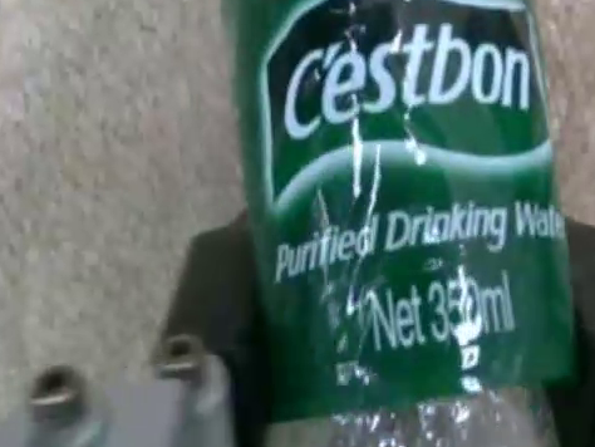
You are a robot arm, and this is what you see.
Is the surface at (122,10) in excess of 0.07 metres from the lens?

yes

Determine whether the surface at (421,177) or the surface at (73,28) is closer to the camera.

surface at (421,177)

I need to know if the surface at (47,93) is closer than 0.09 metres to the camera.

no

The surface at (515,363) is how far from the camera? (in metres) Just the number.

0.086

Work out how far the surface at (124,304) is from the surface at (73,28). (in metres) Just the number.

0.049

